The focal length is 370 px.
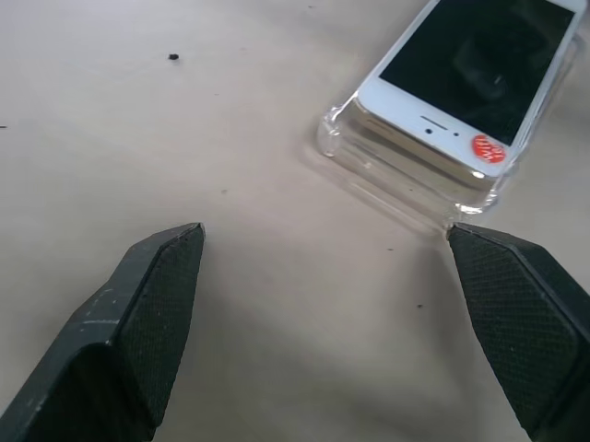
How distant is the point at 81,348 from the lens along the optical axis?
5.4 cm

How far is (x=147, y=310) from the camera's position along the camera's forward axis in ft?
0.21

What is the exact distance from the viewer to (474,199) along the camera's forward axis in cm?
11.4

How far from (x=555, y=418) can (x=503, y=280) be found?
0.03 metres

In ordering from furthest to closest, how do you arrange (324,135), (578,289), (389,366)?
(324,135) > (389,366) > (578,289)

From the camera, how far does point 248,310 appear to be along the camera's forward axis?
3.83 inches

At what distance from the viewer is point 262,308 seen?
3.86 inches

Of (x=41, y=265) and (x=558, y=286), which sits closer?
(x=558, y=286)

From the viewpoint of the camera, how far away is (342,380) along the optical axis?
91 mm

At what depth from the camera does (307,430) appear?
8.5cm

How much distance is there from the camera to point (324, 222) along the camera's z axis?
0.366 ft

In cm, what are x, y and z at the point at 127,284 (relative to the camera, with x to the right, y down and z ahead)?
(-3.0, 1.1, 6.5)

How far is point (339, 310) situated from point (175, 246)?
0.05 m

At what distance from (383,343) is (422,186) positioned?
0.169 feet

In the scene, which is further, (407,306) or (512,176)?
(512,176)

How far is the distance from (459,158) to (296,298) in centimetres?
6.5

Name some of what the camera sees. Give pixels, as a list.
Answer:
- clear plastic phone case (387, 169)

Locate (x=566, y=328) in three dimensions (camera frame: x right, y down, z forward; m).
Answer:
(0.045, 0.017, 0.059)
